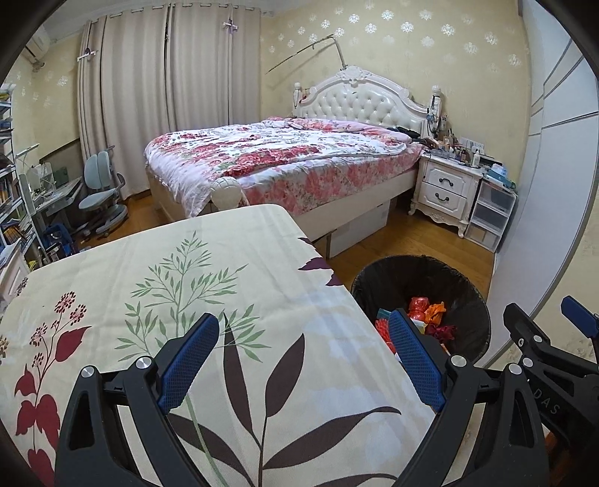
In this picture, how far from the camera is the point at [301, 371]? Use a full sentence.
The camera is separated from the point at [301, 371] by 196 mm.
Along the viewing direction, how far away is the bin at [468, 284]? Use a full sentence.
Looking through the camera, the bin at [468, 284] is about 375 mm away.
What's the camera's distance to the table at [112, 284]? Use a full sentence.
The distance between the lens and the table at [112, 284] is 273 mm.
